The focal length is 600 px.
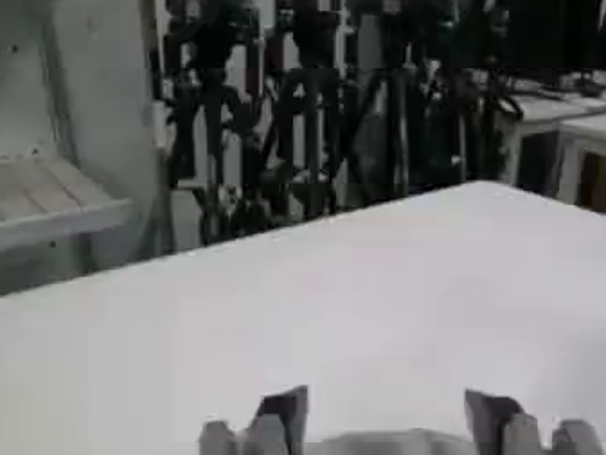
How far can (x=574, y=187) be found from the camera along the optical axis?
5.172 feet

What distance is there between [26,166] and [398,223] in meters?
0.794

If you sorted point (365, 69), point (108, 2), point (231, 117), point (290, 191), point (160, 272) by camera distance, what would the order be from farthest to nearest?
1. point (365, 69)
2. point (290, 191)
3. point (231, 117)
4. point (108, 2)
5. point (160, 272)

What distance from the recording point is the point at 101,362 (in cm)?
47.1

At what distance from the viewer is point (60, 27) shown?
4.008 feet

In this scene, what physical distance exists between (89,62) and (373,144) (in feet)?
2.775

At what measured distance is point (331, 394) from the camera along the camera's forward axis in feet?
1.420

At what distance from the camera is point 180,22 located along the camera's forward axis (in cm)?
122.1

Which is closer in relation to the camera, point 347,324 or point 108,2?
point 347,324

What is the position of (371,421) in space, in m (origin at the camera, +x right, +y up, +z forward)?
(0.048, -0.136, 0.404)

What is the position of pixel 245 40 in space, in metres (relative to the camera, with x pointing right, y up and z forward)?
(-0.099, 0.332, 1.094)

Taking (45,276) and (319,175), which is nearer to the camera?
(45,276)

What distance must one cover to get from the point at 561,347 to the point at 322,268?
0.841 ft

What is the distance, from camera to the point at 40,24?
1207mm

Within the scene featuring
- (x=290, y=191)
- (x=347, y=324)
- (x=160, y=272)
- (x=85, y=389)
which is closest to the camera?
(x=85, y=389)

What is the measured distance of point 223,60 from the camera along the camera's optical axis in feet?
3.859

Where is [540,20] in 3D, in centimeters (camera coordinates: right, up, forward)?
(70.4, 61.0, 173.5)

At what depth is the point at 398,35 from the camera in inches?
58.29

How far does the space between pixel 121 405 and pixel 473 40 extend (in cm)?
141.6

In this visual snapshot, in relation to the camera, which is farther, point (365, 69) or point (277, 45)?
point (365, 69)

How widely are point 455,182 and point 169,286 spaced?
42.78 inches

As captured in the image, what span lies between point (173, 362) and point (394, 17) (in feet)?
3.985

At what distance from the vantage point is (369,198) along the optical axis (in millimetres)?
1617
